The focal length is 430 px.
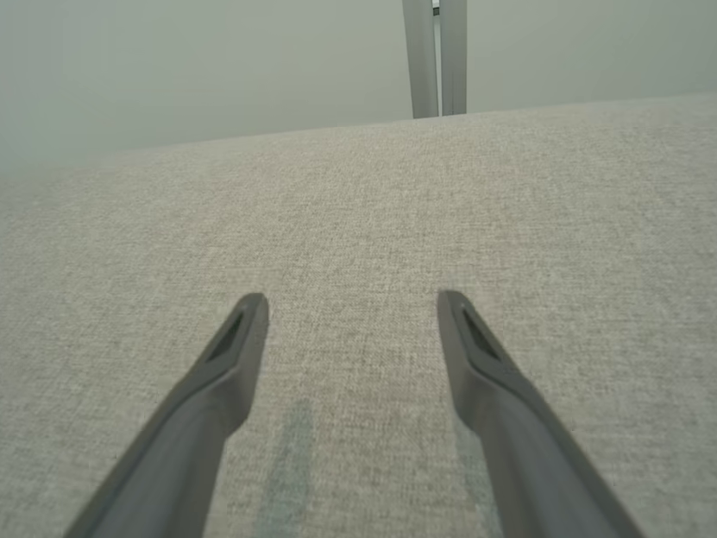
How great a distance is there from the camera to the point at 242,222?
212mm

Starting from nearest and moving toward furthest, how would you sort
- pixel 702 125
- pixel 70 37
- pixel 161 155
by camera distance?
pixel 702 125 < pixel 161 155 < pixel 70 37

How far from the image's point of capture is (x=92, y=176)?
1.033 ft

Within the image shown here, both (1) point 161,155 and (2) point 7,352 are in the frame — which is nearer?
(2) point 7,352

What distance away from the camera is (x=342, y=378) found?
0.429ft

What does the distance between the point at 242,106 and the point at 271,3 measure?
0.497 feet

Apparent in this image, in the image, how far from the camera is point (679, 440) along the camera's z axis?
4.08 inches

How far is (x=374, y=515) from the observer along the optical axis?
0.101 metres

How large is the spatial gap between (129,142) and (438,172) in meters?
0.669

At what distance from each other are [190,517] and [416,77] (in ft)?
1.980

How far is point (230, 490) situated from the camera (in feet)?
0.361

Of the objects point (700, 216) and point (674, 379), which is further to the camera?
point (700, 216)

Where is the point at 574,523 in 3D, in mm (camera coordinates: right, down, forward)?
(28, 34, 56)

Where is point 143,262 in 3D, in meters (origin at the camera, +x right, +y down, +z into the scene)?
(-0.103, -0.003, 0.198)

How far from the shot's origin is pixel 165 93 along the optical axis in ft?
2.104

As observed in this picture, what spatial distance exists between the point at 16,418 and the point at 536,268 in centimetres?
19.1

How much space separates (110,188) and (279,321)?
0.208 m

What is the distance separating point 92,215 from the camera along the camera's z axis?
0.822 ft

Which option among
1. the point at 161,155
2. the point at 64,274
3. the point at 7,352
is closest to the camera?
the point at 7,352

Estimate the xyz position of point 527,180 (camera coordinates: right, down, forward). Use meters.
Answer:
(0.079, -0.041, 0.203)

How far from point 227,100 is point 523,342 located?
627mm

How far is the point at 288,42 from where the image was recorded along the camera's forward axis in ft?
1.868

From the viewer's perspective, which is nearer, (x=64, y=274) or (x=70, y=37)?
(x=64, y=274)
